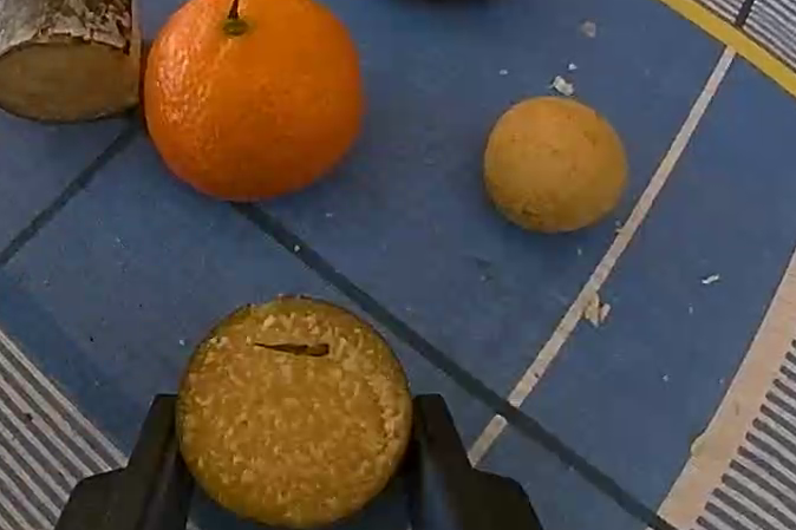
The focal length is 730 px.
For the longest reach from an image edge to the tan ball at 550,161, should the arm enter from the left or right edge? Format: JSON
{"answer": "left"}
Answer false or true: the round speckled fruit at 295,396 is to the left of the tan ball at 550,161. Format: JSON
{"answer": "true"}
